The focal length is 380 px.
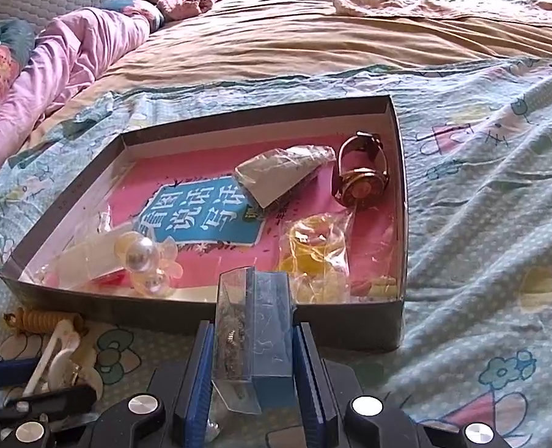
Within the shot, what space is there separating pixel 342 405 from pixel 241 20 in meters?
1.113

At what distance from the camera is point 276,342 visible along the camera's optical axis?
11.4cm

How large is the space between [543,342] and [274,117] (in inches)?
11.67

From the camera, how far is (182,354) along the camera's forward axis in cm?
20.8

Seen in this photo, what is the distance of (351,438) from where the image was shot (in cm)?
6.9

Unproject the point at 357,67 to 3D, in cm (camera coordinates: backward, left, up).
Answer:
(-48.6, -11.5, 21.9)

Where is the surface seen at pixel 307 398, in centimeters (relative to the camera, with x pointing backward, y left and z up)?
(-8.5, -0.8, -4.3)

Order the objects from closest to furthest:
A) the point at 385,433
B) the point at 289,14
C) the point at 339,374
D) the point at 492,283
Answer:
the point at 385,433, the point at 339,374, the point at 492,283, the point at 289,14

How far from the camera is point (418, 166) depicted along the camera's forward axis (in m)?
0.286

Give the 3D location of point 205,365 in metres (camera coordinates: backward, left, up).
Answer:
(-0.096, 0.019, -0.038)

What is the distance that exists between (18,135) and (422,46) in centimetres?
81.0

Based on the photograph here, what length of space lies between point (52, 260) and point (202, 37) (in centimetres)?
84.3

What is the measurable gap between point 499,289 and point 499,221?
58mm

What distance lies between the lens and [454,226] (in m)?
0.221

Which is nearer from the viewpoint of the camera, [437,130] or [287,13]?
[437,130]

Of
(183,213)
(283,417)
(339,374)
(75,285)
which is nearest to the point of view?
(339,374)

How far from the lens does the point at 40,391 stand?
0.178 m

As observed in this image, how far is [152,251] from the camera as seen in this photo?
224 mm

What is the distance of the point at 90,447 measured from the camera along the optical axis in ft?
0.187

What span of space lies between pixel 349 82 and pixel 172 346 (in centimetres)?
36.3

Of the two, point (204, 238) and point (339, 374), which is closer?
point (339, 374)

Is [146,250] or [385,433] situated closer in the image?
[385,433]

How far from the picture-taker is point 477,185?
24.3 cm
